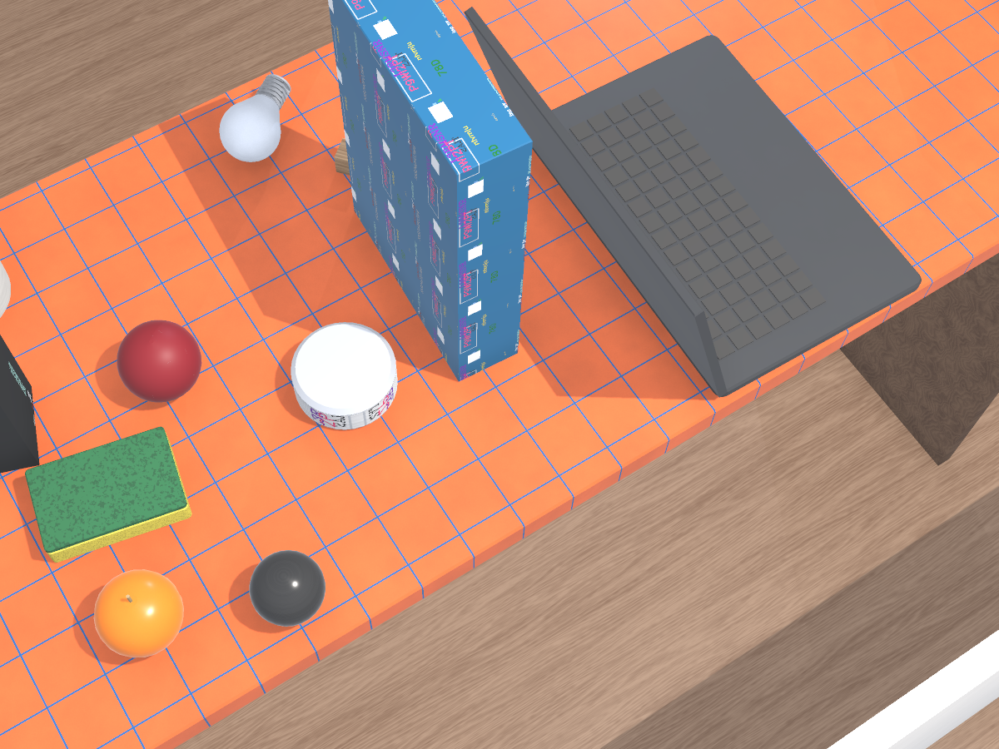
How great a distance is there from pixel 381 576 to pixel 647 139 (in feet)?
1.536

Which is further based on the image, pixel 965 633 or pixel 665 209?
pixel 965 633

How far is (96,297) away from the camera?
121.6 cm

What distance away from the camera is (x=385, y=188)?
1115 millimetres

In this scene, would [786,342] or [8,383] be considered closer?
[8,383]

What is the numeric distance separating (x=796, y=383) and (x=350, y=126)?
104.8cm

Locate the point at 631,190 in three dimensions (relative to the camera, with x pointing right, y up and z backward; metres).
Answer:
(0.117, 0.162, -1.262)

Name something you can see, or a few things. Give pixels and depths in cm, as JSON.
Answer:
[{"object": "can", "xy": [344, 375], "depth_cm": 114.8}, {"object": "laptop", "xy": [712, 208], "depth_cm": 125.5}]

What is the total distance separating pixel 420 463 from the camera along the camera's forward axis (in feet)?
3.779

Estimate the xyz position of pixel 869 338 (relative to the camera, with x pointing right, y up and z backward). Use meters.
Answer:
(0.504, 0.049, -1.945)

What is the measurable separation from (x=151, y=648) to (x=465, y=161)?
0.426 m

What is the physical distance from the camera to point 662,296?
3.597 ft

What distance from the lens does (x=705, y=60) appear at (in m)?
1.332

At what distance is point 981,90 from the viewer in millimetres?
1337

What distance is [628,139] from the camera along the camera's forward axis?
4.227 ft

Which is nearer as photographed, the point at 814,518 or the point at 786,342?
the point at 786,342

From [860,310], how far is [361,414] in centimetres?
43.1

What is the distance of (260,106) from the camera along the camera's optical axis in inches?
49.29
